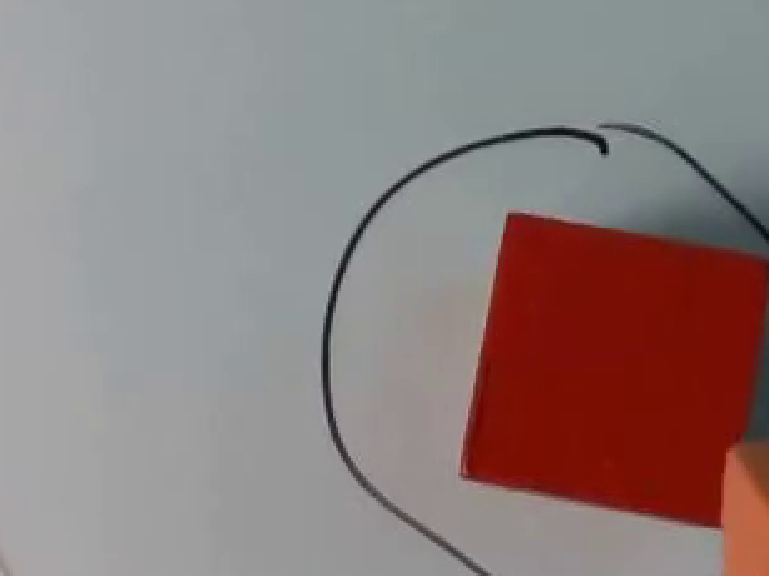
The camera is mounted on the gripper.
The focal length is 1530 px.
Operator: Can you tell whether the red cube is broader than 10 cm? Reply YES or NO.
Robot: NO
